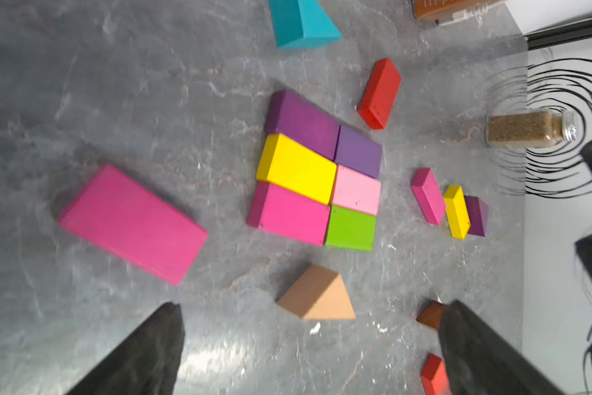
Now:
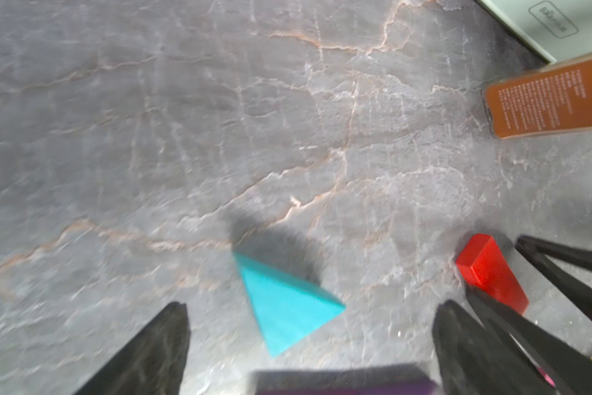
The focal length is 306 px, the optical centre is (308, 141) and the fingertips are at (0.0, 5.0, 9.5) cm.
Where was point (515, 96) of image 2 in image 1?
out of view
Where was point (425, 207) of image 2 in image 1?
[375, 35]
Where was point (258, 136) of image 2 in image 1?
out of view
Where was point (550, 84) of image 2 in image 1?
out of view
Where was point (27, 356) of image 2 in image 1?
out of view
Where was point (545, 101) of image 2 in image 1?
out of view
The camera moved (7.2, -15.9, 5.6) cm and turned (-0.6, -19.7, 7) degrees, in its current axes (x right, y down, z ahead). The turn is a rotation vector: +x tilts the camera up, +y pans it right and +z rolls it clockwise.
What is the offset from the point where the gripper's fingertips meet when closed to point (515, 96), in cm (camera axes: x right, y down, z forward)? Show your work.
Same point in image 1: out of view, so can't triangulate
Depth by eye ~ 21.8 cm
Right of the camera ~ 14.8 cm
Down from the camera ~ -3.0 cm
From the fingertips = (right, down, depth) - fingertips = (14.8, -3.0, 21.8) - (0.0, 5.0, 9.5) = (14.8, -8.0, 12.3) cm
Between the fingers? no
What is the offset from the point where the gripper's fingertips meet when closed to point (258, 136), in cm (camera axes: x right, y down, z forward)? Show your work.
Same point in image 1: out of view, so can't triangulate
Depth by eye ~ 17.0 cm
Right of the camera = (x - centre x) * depth / focal length = (258 - 308) * 17.0 / 306 = -2.8 cm
Down from the camera = (y - centre y) * depth / focal length = (136 - 141) * 17.0 / 306 = -0.3 cm
From the fingertips = (right, down, depth) - fingertips = (-2.8, -0.3, 17.0) - (0.0, 5.0, 9.5) = (-2.8, -5.3, 7.5) cm
Between the fingers? no
